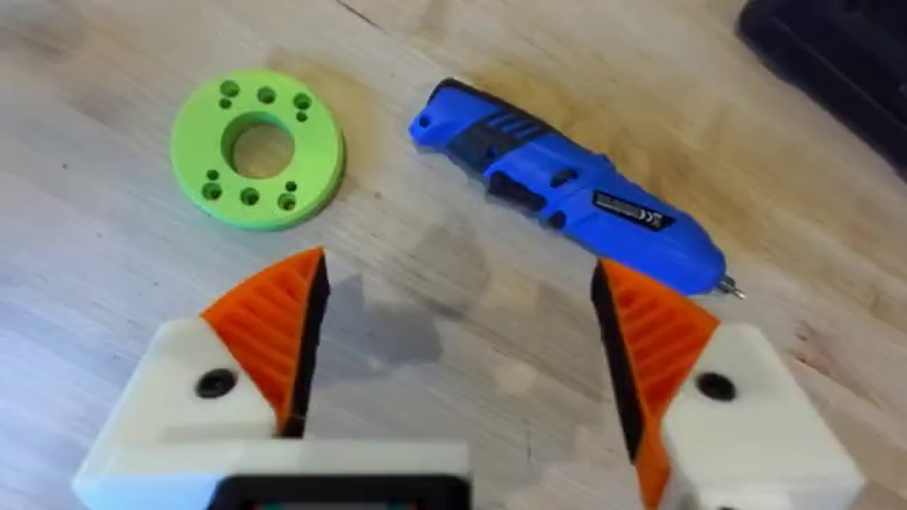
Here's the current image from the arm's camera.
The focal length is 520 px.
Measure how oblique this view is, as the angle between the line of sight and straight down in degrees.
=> 12 degrees.
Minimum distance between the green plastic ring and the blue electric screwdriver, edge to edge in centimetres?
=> 3.8 centimetres.
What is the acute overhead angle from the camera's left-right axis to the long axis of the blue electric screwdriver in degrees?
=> 29 degrees.
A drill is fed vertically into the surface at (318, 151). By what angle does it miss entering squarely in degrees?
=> 1 degree.
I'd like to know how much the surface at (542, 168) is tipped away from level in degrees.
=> 17 degrees.
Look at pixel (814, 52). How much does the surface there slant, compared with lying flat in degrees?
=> 88 degrees.
